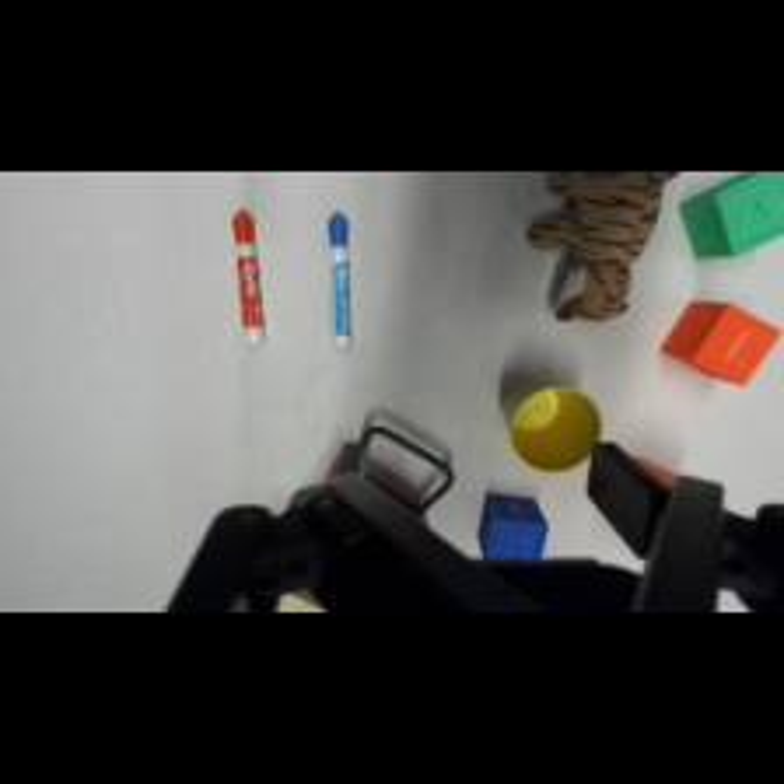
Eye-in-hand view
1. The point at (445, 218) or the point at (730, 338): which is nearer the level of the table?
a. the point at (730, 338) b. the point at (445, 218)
b.
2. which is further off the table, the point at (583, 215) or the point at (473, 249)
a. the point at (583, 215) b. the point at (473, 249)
a.
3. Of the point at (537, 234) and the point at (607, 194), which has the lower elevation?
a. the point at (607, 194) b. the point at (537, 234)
b.
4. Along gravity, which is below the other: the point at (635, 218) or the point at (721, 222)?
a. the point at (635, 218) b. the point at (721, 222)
b.
